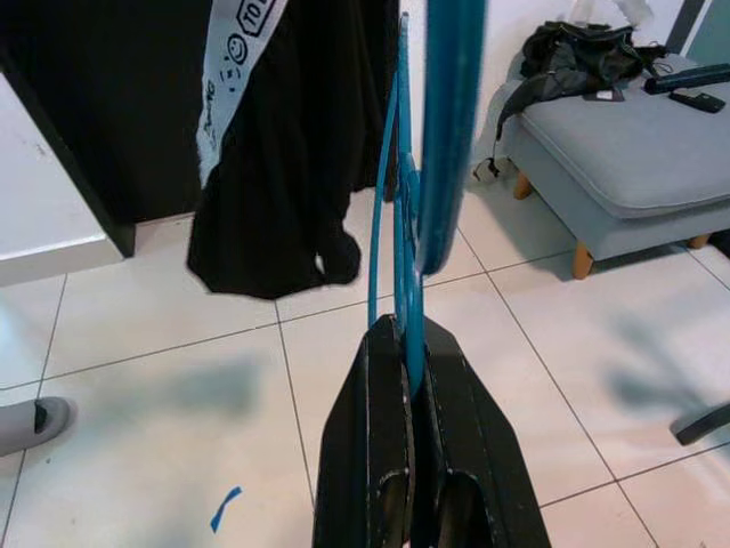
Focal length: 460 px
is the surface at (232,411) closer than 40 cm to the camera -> Nope
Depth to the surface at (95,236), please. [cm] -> 117 cm
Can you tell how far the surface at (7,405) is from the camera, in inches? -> 39 in
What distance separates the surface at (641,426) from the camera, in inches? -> 35 in
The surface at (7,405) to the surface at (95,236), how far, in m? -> 0.43 m
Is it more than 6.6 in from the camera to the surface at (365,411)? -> Nope
